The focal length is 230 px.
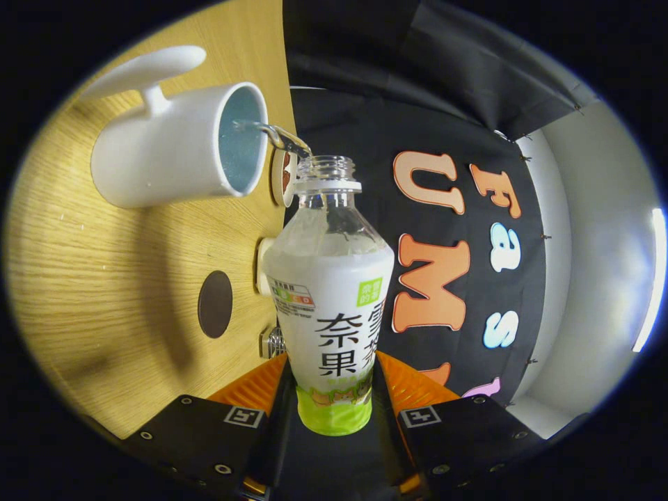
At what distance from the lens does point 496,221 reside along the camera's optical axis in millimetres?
797

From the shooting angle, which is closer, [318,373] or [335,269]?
[335,269]

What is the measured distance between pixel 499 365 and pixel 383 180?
3.502ft

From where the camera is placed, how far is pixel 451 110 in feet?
2.676

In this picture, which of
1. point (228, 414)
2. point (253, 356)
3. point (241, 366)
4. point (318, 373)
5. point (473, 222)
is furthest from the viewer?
point (473, 222)

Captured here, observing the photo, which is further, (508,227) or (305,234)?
(508,227)

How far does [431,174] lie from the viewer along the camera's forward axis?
787mm

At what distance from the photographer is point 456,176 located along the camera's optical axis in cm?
80.3

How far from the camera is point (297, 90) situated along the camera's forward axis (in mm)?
792

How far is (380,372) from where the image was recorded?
0.357 ft

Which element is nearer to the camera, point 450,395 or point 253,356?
point 450,395

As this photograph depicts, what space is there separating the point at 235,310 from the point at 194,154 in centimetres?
31.2

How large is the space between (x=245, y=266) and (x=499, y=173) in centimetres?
120.1

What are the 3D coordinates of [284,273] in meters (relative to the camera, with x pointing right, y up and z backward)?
(-0.018, -0.010, -0.081)

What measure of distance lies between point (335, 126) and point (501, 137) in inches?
41.96

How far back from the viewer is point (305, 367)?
99mm

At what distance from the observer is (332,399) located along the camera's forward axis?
4.02 inches

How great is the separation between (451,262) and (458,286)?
0.335 ft

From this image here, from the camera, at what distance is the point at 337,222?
0.087 meters

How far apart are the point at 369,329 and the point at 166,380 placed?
0.623 feet

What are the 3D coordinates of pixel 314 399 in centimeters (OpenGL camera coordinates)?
(-1.1, -9.8, -10.5)

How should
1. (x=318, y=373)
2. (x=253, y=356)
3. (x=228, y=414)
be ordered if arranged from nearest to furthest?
(x=228, y=414) < (x=318, y=373) < (x=253, y=356)

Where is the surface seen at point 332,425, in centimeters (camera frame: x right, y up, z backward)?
(-0.1, -13.2, -10.7)
